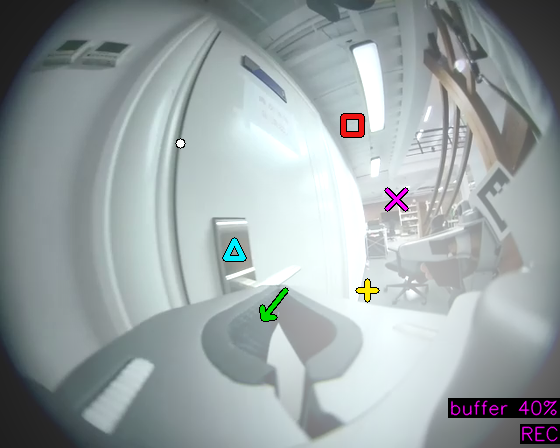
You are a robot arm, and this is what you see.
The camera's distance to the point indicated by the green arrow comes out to 8.4 cm.
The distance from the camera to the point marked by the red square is 151.6 cm.
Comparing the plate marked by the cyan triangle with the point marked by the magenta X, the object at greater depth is the point marked by the magenta X.
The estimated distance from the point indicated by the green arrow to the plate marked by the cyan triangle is 15.4 cm.
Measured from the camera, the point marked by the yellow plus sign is 157.8 cm away.
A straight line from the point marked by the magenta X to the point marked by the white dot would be 518.5 cm long.
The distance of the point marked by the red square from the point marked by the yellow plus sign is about 242.7 cm.
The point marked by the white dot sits 16.7 cm from the camera.
